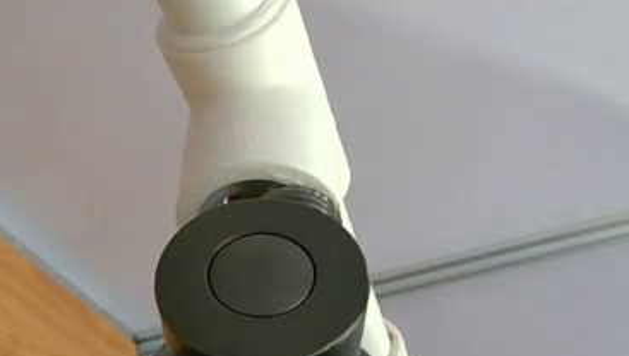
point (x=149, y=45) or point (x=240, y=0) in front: point (x=240, y=0)
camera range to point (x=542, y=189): 94 cm
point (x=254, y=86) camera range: 17 cm
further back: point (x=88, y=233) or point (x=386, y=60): point (x=88, y=233)
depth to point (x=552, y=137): 85 cm
